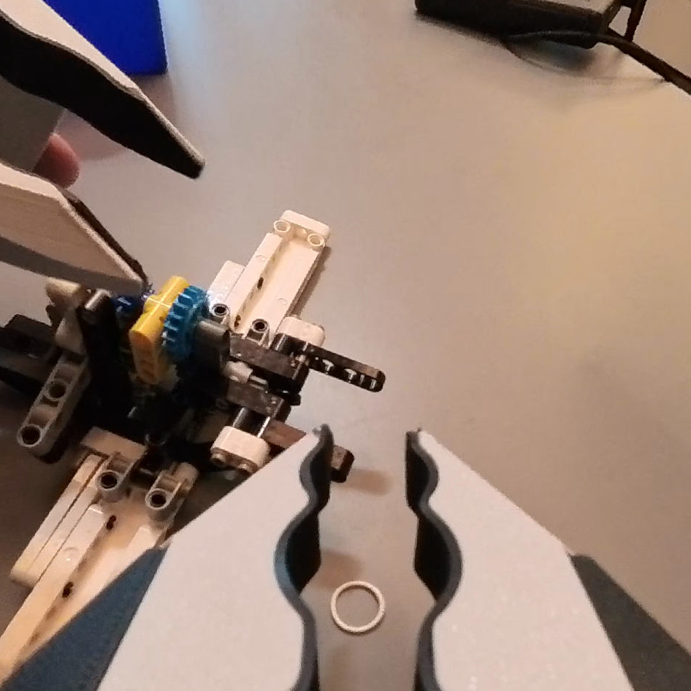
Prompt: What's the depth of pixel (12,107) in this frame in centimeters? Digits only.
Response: 19.2

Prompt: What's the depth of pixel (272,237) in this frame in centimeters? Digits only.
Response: 27.3

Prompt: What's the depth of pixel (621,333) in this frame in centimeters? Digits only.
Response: 25.9

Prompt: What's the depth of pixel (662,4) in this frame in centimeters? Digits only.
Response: 50.8

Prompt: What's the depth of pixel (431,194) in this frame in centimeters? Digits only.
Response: 32.7

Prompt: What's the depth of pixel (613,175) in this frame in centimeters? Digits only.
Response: 34.6

